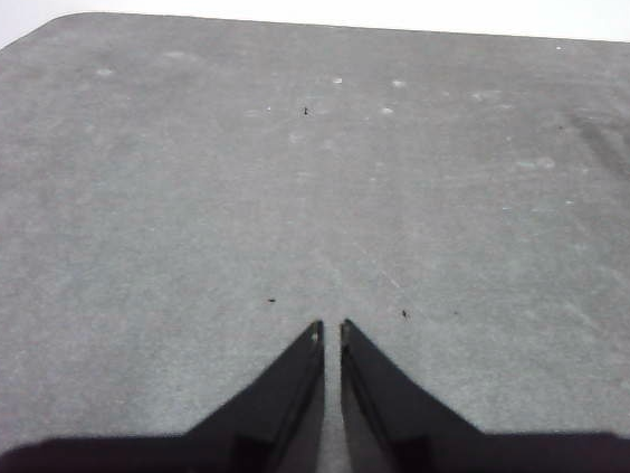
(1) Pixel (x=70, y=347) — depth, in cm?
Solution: The camera is separated from pixel (x=70, y=347) by 25.2 centimetres.
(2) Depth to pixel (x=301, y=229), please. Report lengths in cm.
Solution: The z-distance from the camera to pixel (x=301, y=229) is 33.0 centimetres.
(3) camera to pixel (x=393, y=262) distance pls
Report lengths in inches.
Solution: The estimated depth of pixel (x=393, y=262) from the camera is 12.1 inches.
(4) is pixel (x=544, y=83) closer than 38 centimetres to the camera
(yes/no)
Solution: No
